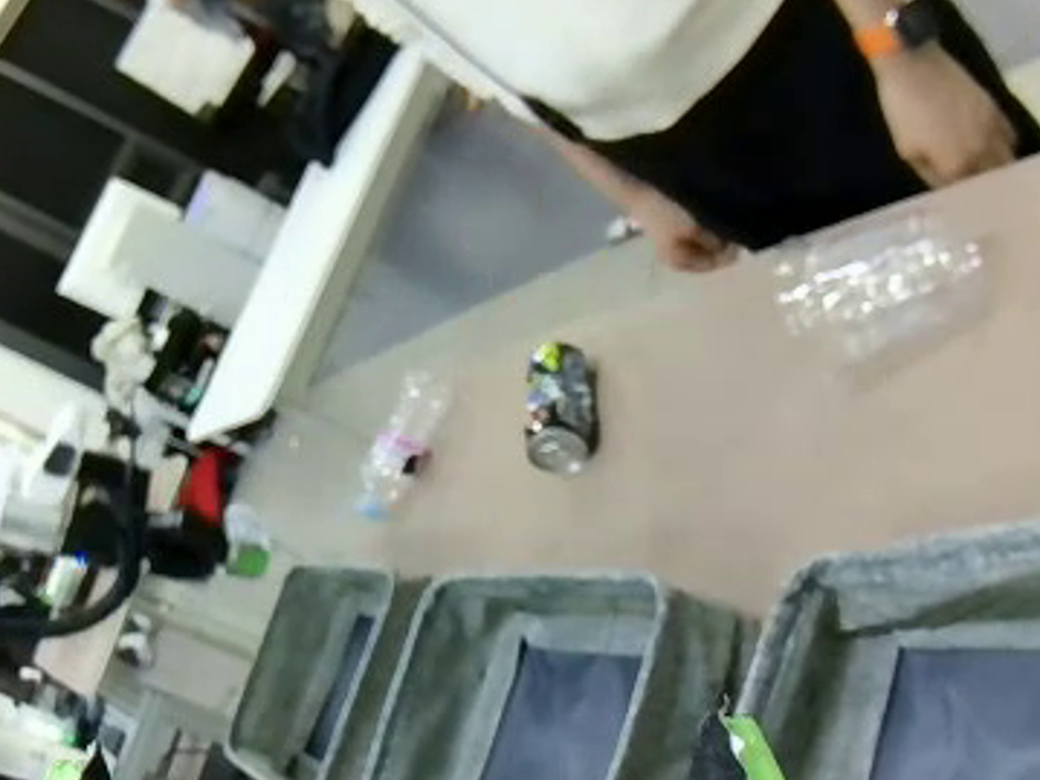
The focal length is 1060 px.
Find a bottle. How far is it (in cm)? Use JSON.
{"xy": [398, 456], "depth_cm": 115.4}
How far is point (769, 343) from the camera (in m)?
0.710
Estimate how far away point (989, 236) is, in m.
0.549
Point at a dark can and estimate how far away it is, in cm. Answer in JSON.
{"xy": [560, 378], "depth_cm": 89.3}
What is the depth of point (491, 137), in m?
4.017
